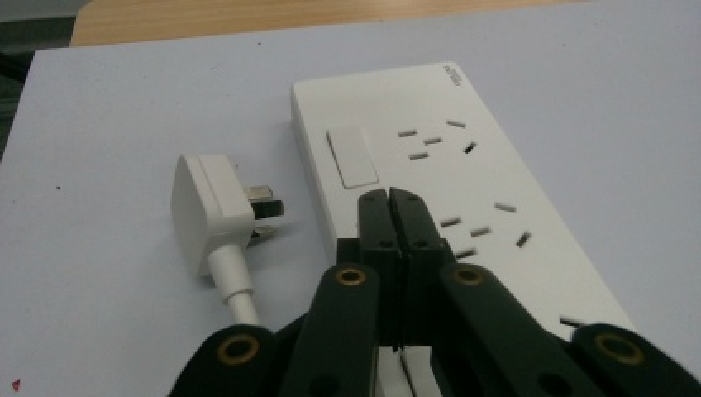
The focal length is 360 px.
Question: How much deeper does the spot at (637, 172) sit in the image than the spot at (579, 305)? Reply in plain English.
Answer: It's 0.07 m farther away.

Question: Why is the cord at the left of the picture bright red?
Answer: The cord at the left is white, not red.

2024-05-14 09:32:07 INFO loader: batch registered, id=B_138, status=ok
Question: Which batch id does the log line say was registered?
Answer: The registered batch id is B_138.

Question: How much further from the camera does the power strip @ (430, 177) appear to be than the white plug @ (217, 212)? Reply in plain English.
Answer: It's 0.03 m farther away.

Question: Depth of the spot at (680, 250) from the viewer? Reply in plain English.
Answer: Around 0.16 m.

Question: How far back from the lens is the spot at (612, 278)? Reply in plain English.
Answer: The spot at (612, 278) sits about 0.15 m away.

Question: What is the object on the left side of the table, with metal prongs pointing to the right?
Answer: Plug

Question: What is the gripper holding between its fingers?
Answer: Nothing visible

